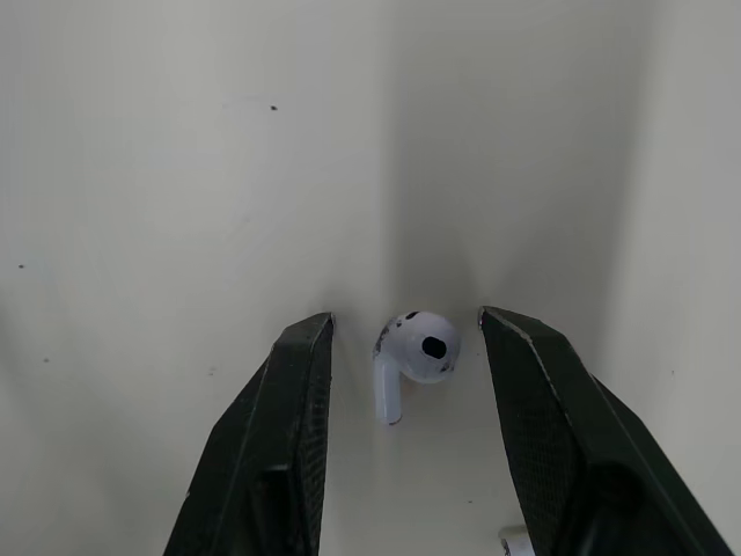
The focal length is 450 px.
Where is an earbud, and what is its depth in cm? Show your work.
Pixel: (418, 344)
Edges: (381, 333), (424, 382)
Size in pixels = √((424 − 381)² + (382 − 333)²) = 65 px
Physical size ≈ 1.4 cm
Distance from the camera = focal length × physical size / size in pixels = 450 × 1.4 / 65 = 9.7 cm
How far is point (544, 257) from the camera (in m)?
0.10
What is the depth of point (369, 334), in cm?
10.2
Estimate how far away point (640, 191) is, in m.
0.09
